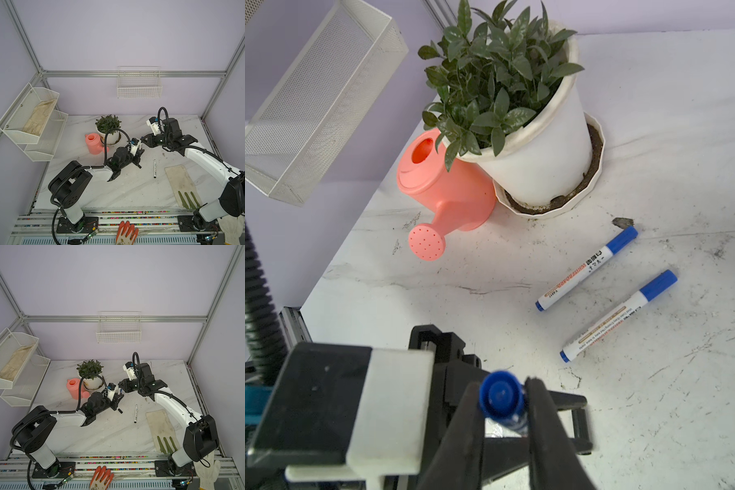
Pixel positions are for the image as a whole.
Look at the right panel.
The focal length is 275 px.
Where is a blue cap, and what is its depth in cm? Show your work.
Location: (501, 397)
Endpoints: (479, 397), (522, 394)
Size in the image = √((522 - 479)² + (397 - 394)²) = 43 px
Real size ≈ 1.3 cm
Distance from the camera = focal length · real size / size in the image = 275 · 1.3 / 43 = 8.3 cm
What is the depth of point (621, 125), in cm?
36.7
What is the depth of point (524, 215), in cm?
37.1
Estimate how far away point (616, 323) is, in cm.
27.6
